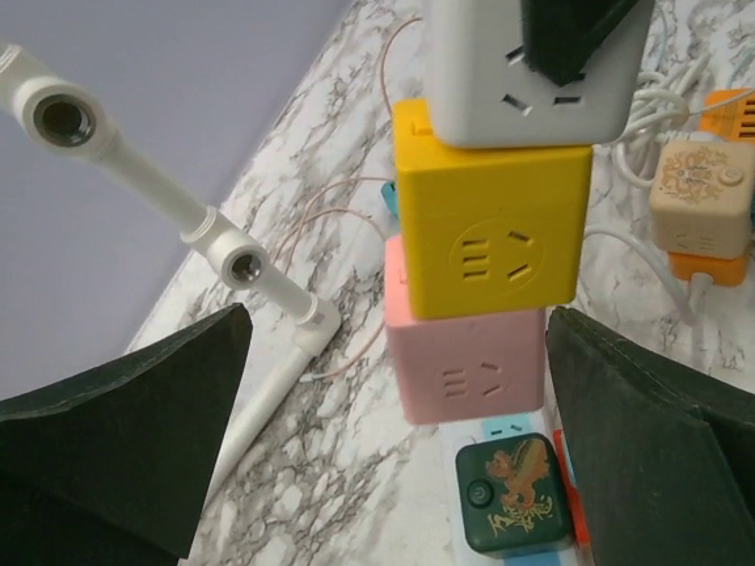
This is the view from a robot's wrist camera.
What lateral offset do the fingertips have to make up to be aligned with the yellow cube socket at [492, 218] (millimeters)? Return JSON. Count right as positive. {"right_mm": 28}
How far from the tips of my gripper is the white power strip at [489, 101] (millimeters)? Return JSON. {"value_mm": 66}
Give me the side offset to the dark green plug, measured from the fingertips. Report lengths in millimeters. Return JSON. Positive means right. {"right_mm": 57}
